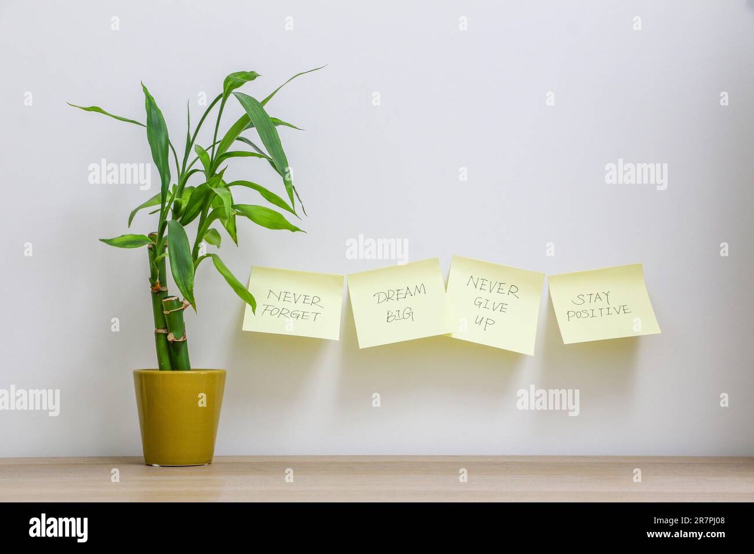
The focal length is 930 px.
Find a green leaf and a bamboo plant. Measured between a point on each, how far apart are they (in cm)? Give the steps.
Green leaf: pixel (157, 142), depth ≈ 71.7 cm
Bamboo plant: pixel (203, 205), depth ≈ 72.2 cm
Difference across the image ≈ 5.9 cm
Depth difference = 72.2 − 71.7 = 0.5 cm
Straight-line distance = √(difference across the image² + depth difference²) = √(5.9² + 0.5²) = 5.9 cm
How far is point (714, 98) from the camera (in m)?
0.81
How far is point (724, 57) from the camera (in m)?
0.82
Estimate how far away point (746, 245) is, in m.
0.81
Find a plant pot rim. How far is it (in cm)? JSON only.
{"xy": [176, 371], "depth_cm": 71.0}
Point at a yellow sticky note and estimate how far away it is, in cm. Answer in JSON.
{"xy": [603, 305], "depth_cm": 78.5}
